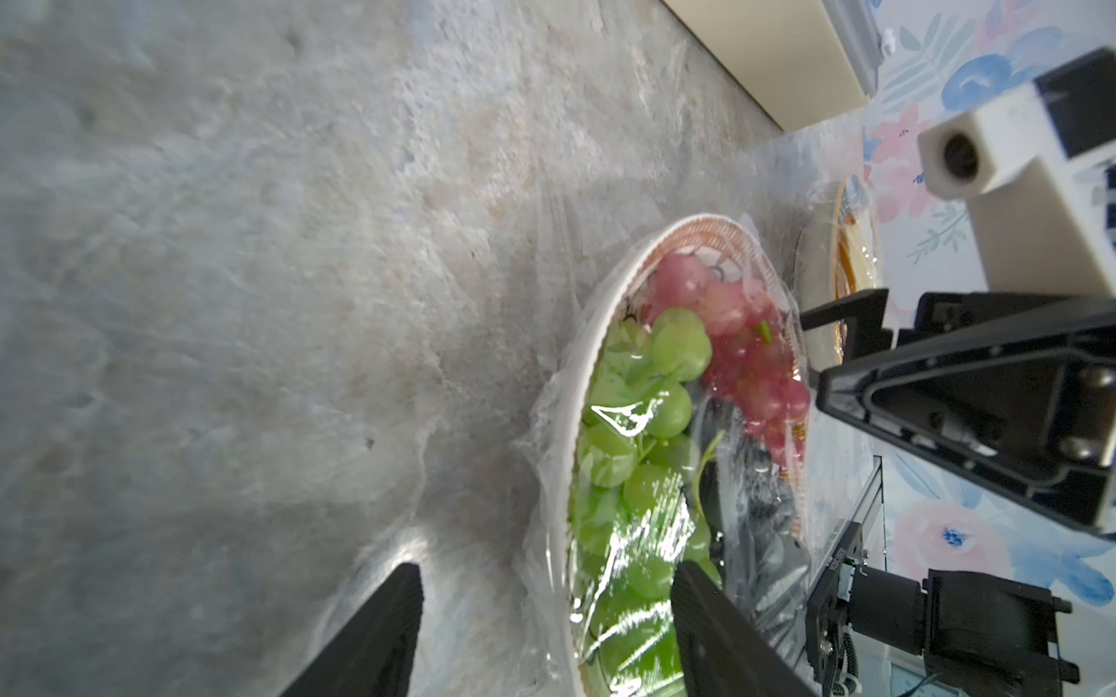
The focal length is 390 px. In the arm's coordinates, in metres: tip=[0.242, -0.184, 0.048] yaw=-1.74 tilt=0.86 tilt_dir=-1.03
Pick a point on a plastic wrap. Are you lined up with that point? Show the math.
Plastic wrap: pixel (640, 524)
Going straight down, the gripper lands at: (550, 575)
Offset right in the image ≈ 0.038 m
Offset up in the image ≈ 0.002 m
Image right, in the arm's axes = (cos(yaw), sin(yaw)) = (cos(-1.74), sin(-1.74)) = (-0.168, -0.986)
Image up, in the arm's axes = (-sin(yaw), cos(yaw)) = (0.986, -0.168)
Move = offset right × image right + offset up × image up = 0.038 × (-0.168, -0.986) + 0.002 × (0.986, -0.168) = (-0.004, -0.038) m
New position = tip + move = (0.242, -0.184) + (-0.004, -0.038) = (0.238, -0.222) m
Distance to move = √((-0.004)² + (-0.038)²) = 0.038 m
Lined up (within 0.02 m)? 0.038 ≥ 0.02, so no
